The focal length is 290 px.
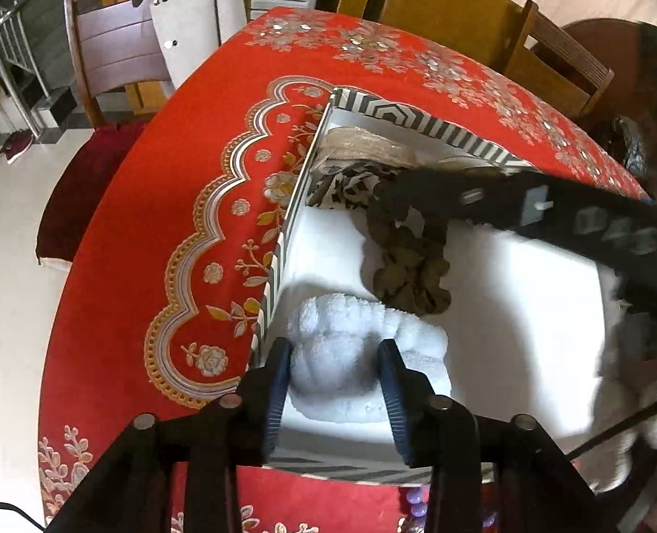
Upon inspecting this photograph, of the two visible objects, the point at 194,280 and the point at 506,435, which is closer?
the point at 506,435

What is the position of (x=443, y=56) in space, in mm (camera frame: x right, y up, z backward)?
(166, 312, -324)

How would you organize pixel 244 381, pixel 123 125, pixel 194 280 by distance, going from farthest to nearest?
pixel 123 125 → pixel 194 280 → pixel 244 381

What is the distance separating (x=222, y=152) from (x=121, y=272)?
0.11 m

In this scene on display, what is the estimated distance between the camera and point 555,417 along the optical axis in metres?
0.15

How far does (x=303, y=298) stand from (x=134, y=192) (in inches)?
5.43

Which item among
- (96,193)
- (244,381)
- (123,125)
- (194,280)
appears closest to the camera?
(244,381)

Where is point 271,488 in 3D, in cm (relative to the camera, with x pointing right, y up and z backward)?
(-3.0, -11.3, -11.6)

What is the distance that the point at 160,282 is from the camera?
14.6 cm

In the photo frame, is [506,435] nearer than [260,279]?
Yes

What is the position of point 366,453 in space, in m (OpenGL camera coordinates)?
(0.019, -0.097, -0.129)

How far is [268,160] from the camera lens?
18.9cm

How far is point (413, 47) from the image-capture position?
31.5cm

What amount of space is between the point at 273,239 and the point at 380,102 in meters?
0.12

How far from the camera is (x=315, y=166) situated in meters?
0.15

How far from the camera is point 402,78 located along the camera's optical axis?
0.873 feet

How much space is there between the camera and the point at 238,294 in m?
0.15

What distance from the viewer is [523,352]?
0.545 feet

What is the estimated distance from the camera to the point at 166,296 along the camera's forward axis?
0.14 m

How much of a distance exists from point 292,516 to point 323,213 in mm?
177

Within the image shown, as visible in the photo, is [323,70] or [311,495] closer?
[311,495]

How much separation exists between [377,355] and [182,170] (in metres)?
0.17

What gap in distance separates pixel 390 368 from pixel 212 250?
11.7 cm
